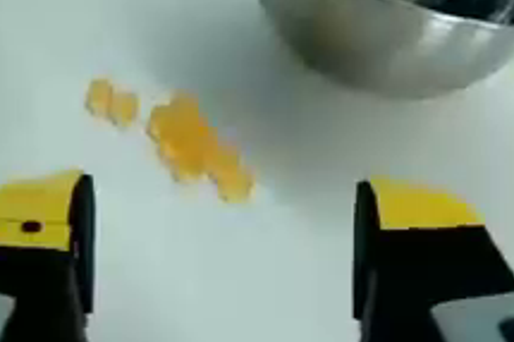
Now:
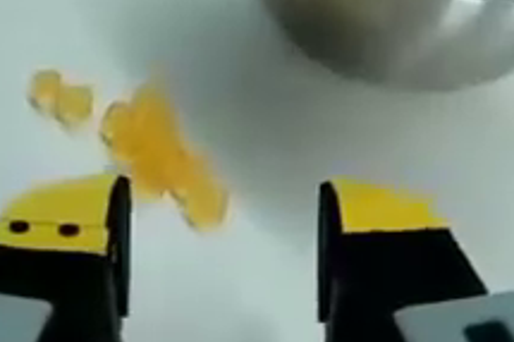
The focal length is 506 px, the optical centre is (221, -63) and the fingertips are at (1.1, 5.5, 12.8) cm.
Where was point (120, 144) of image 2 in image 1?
[166, 142]
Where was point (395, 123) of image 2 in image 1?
[380, 125]
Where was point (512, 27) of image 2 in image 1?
[475, 49]
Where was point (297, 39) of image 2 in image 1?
[300, 53]
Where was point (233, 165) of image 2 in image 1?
[256, 163]
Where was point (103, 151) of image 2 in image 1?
[152, 148]
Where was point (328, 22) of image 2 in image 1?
[326, 41]
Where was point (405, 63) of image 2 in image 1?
[388, 76]
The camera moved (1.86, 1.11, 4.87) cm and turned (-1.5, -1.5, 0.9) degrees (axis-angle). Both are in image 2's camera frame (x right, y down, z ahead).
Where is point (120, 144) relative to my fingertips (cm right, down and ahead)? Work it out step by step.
In image 1: (166, 142)
Lens distortion: large, but it mostly cancels out here
Without the rotation = (166, 142) rotated by (1.5, 1.5, -0.9) degrees = (183, 127)
Disparity in x = 183 - 120 = 63 px
Pixels from centre = 183 - 221 = -38 px
Depth = (focal length · move right - pixels from centre · move ahead) / disparity = (506 · 1.86 - (-38) · 4.87) / 63 = (941.16 - (-185.06)) / 63 = 1126.22 / 63 = 17.9 cm
Right of the camera ≈ -3.9 cm
Down from the camera ≈ 7.9 cm
From the fingertips = (right, down, depth) - fingertips = (-3.9, 7.9, 17.9) - (1.1, 5.5, 12.8) = (-5.0, 2.4, 5.1) cm
Would closing now pinch that exact spot? no
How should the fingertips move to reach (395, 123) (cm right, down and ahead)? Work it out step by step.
In image 1: (380, 125)
Lens distortion: too large to triangulate
Estimated depth ≈ 21.9 cm
Right of the camera ≈ 8.3 cm
Down from the camera ≈ 8.9 cm
From the fingertips = (right, down, depth) - fingertips = (8.3, 8.9, 21.9) - (1.1, 5.5, 12.8) = (7.2, 3.4, 9.1) cm
Would closing now pinch that exact spot? no
